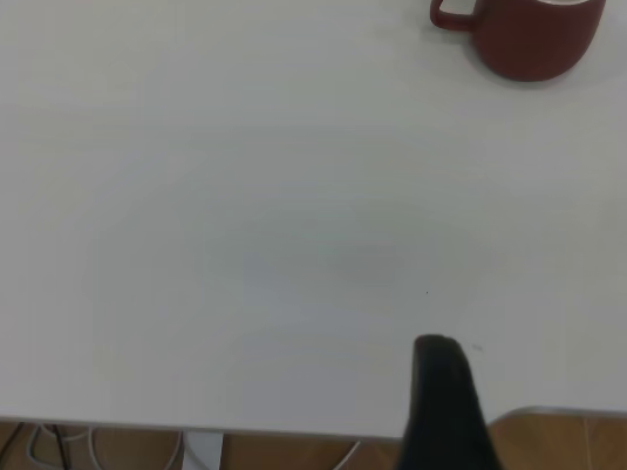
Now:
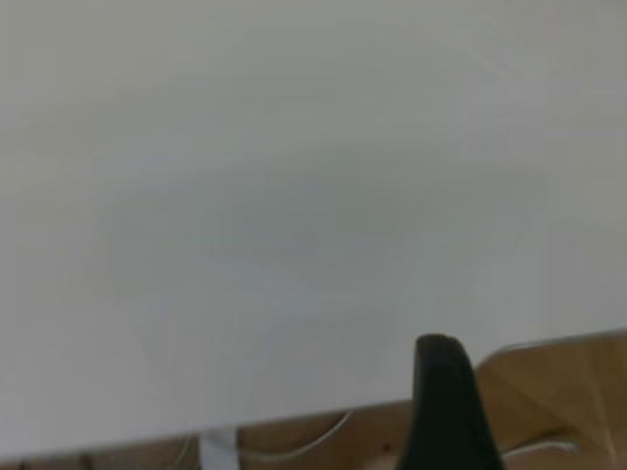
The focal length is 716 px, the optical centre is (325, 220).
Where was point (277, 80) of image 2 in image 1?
[358, 98]
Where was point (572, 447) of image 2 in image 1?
out of view
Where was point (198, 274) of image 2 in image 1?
[241, 265]
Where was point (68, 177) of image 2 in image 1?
[138, 146]
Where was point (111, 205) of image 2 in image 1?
[173, 181]
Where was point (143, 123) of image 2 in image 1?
[221, 111]
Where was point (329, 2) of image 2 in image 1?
[425, 37]
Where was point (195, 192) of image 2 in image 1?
[255, 186]
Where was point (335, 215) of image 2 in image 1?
[388, 238]
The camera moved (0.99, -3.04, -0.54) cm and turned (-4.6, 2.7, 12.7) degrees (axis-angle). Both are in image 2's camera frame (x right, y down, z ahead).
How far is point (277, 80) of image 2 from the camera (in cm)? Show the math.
Same point in image 1: (358, 98)
Lens distortion: small
Corrected for the turn = (358, 98) rotated by (4.6, -2.7, -12.7) degrees = (290, 38)
Parallax in y = 38 - 80 = -42 px
Pixels from centre = 38 - 220 = -182 px
Depth = (focal length * move down - pixels from centre * move ahead) / parallax = (716 * (-3.04) - (-182) * (-0.54)) / (-42) = (-2176.64 - 98.28) / (-42) = -2274.92 / (-42) = 54.2 cm
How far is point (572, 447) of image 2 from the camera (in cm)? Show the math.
Same point in image 1: out of view, so can't triangulate
Depth ~ 114.4 cm
